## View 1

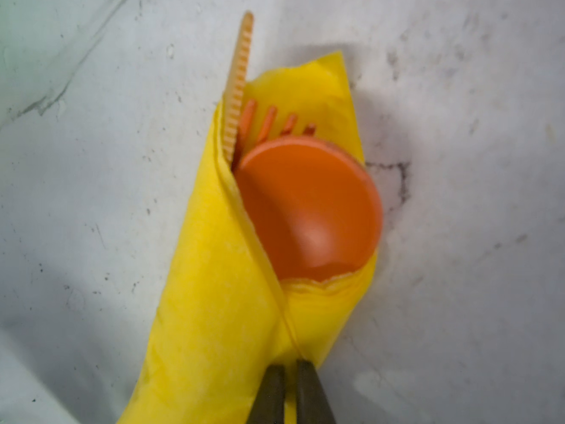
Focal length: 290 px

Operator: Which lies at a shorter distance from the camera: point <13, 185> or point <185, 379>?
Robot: point <185, 379>
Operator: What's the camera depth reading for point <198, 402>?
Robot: about 8cm
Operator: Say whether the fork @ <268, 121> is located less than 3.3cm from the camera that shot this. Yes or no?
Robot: no
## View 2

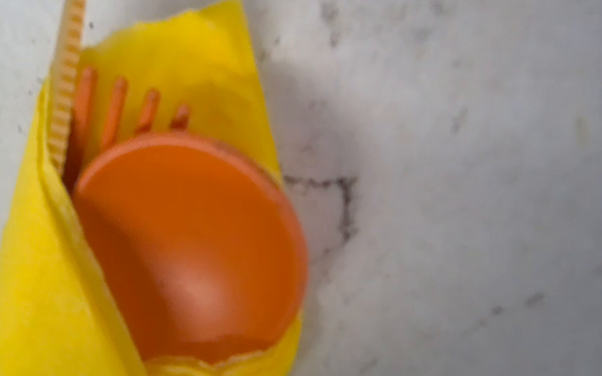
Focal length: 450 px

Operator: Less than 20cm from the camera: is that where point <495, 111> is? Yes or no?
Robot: yes
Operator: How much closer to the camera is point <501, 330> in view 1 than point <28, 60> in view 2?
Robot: 2cm
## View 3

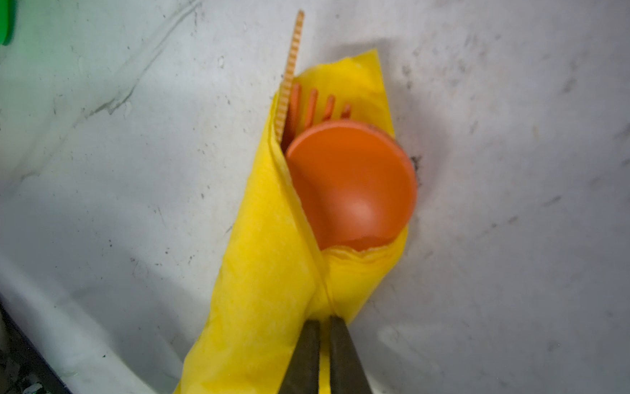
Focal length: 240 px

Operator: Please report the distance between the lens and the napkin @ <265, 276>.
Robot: about 8cm
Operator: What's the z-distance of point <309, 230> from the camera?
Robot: about 8cm
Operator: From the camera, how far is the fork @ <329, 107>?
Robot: about 7cm
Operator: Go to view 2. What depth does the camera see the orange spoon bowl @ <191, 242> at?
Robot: about 7cm
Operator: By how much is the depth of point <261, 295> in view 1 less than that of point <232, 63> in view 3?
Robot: 3cm
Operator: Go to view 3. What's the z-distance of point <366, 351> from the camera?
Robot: about 9cm
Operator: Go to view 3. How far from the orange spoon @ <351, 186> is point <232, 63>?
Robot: about 7cm
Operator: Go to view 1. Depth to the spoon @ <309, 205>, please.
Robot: about 8cm
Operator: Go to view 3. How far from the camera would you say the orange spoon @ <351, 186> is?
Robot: about 8cm
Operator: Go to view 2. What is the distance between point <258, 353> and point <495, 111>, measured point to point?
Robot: about 5cm
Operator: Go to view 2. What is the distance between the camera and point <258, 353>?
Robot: about 7cm
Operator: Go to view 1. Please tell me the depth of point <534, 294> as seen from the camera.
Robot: about 7cm
